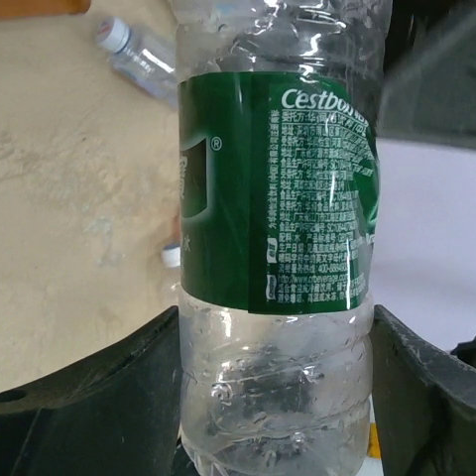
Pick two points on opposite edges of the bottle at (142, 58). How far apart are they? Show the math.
True size ≈ 5.8 cm
Opposite edges: (129, 78), (158, 36)
Apparent size = √((158 − 129)² + (78 − 36)²) = 51 px
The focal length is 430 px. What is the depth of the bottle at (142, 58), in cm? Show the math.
Distance from the camera = focal length × true size ÷ apparent size = 430 × 5.8 ÷ 51 = 48.9 cm
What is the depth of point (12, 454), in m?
0.054
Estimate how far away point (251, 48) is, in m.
0.098
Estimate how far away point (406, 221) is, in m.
0.721
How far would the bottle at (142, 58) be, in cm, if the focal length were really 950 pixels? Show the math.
Distance from the camera = focal length × true size ÷ apparent size = 950 × 5.8 ÷ 51 = 108.0 cm
